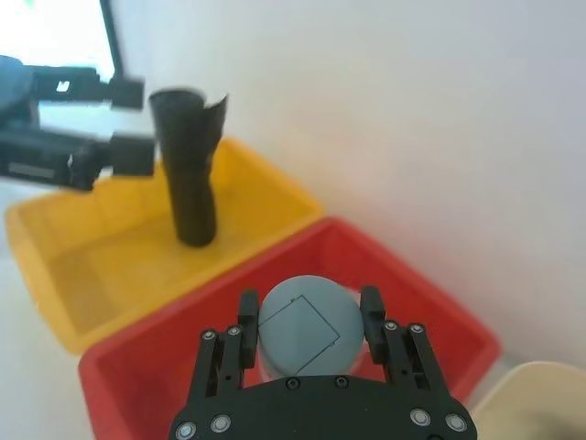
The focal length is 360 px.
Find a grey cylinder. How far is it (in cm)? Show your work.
Position in the image: (310, 330)
Edges: (258, 329), (363, 321)
Apparent span = sqrt((363 - 258)^2 + (329 - 321)^2) = 105 px
Physical span ≈ 4.5 cm
Depth = focal length * physical span / apparent span = 360 * 4.5 / 105 = 15.4 cm
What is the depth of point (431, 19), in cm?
29.0
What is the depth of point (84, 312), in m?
0.320
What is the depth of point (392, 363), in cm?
13.4
